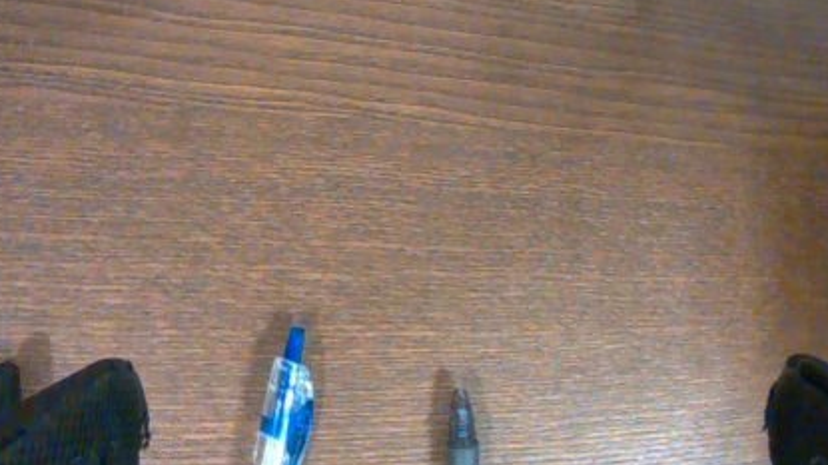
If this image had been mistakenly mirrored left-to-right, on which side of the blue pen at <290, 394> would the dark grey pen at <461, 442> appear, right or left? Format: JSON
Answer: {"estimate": "left"}
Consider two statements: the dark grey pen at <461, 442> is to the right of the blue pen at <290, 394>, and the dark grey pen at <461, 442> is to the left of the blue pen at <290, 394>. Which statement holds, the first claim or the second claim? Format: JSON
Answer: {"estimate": "the first claim"}
